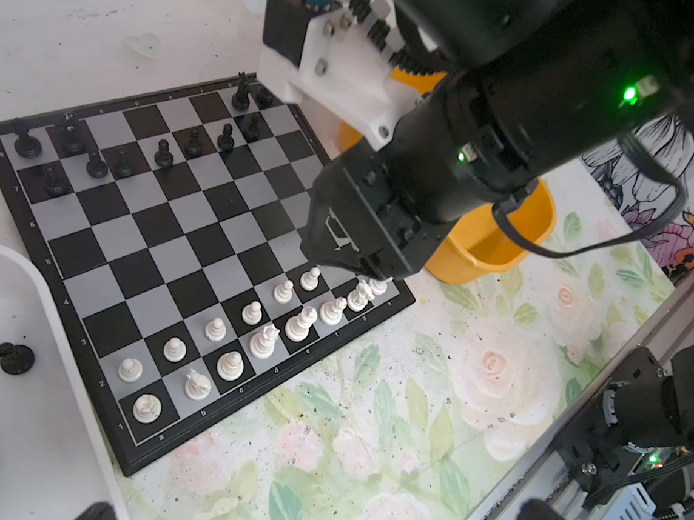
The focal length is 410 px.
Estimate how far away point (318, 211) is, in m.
0.243
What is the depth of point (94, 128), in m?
0.359
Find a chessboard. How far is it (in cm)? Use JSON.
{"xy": [158, 248], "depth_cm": 33.8}
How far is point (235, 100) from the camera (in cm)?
41.3
